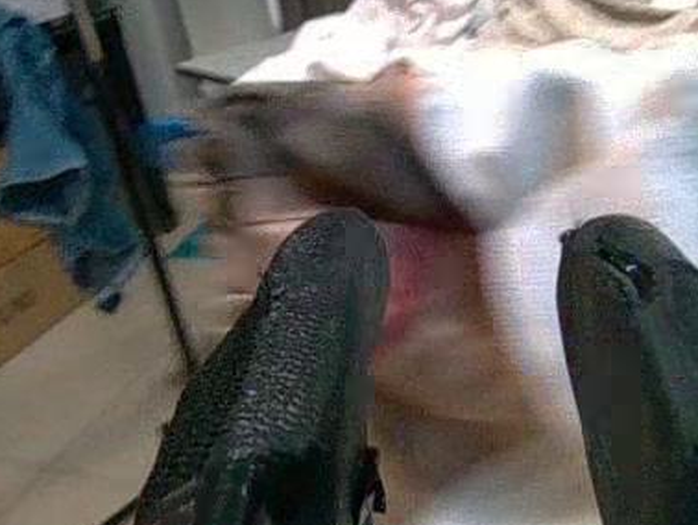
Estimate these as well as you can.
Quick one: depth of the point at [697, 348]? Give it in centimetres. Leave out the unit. 6.7
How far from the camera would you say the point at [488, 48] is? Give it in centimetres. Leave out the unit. 76.7
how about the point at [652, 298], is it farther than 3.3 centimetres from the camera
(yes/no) Yes.
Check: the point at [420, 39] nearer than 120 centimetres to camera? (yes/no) Yes.
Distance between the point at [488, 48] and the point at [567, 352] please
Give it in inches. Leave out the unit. 28.5
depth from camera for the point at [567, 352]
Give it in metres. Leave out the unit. 0.093
